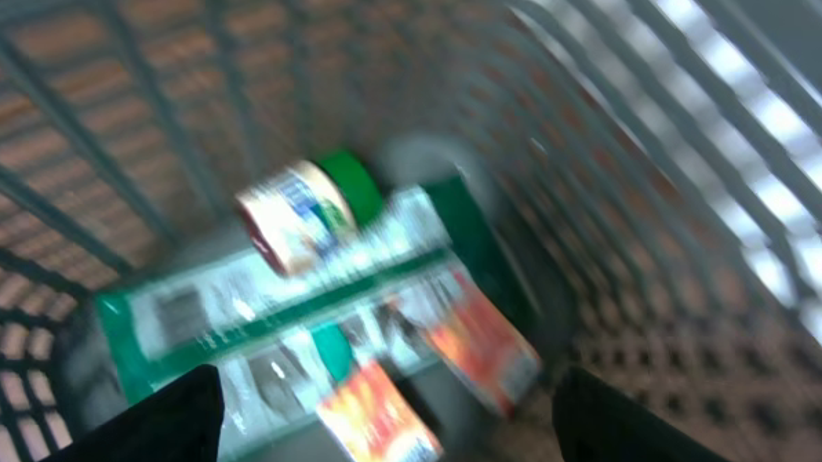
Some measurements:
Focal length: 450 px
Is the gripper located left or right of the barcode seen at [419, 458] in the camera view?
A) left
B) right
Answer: A
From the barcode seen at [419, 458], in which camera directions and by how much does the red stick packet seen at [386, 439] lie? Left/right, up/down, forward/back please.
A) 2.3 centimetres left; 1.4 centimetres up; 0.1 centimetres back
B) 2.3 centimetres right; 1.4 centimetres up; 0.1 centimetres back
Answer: A
